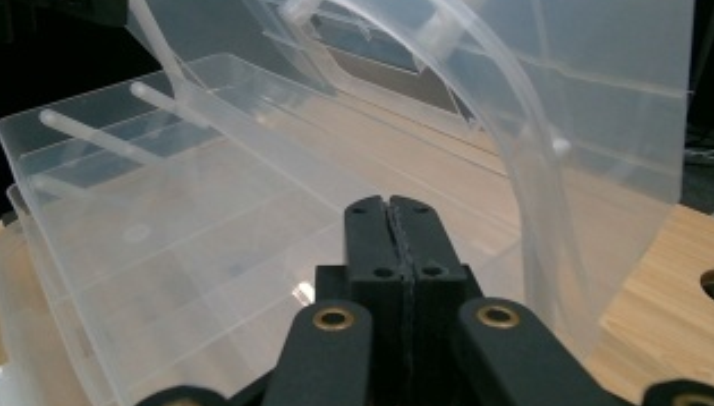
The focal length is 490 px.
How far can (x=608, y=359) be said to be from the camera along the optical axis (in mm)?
335

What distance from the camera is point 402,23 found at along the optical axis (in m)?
0.081

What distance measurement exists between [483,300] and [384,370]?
0.066 feet

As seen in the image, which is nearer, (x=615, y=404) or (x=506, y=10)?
(x=615, y=404)

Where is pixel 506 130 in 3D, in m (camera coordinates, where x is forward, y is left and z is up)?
(0.086, -0.026, 0.013)

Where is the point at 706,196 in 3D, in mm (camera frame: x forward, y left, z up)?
(1550, -1087, 21)

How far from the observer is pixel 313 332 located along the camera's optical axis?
67 millimetres

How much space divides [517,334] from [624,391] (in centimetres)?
30.8

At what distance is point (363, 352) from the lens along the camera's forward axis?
63 mm

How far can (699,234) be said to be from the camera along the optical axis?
43.4 cm

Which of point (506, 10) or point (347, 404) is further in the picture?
point (506, 10)

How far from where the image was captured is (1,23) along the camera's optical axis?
0.949ft

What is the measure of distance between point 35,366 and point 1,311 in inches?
1.56

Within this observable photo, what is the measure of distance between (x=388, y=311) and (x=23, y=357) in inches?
10.15

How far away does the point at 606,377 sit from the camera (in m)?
0.324

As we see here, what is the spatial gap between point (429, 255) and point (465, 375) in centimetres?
2.4

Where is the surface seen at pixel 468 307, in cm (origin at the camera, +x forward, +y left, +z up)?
(7.2, -1.6, -1.5)

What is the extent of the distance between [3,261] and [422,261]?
1.076 ft

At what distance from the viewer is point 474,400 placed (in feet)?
0.221

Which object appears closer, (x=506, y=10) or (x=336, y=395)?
(x=336, y=395)

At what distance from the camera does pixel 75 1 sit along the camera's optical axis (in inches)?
11.20
